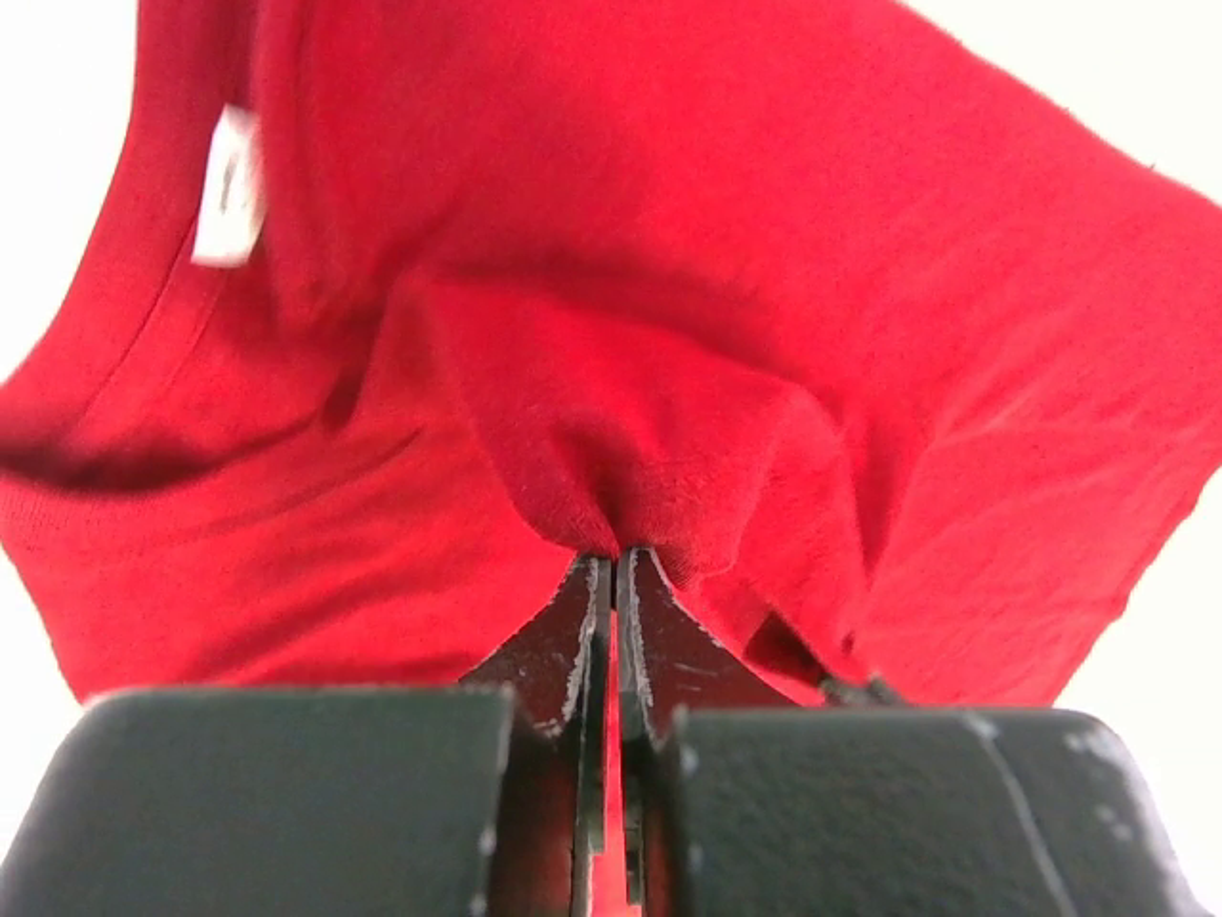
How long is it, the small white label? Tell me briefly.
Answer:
Around 1.3 inches long.
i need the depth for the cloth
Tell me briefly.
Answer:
Somewhere near 9.3 inches.
